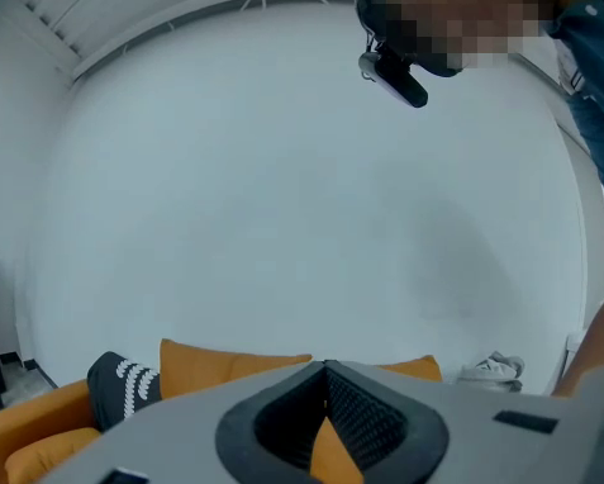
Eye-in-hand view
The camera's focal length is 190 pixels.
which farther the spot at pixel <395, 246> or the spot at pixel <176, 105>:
spot at pixel <176, 105>
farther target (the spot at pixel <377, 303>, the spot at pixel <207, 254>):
spot at pixel <207, 254>
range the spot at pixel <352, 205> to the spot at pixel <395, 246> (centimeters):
16.8
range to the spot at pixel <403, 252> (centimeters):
48.9
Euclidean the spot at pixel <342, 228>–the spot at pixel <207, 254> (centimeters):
40.8
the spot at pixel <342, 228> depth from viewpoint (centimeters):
52.4
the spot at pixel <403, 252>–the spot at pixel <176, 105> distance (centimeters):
105.3
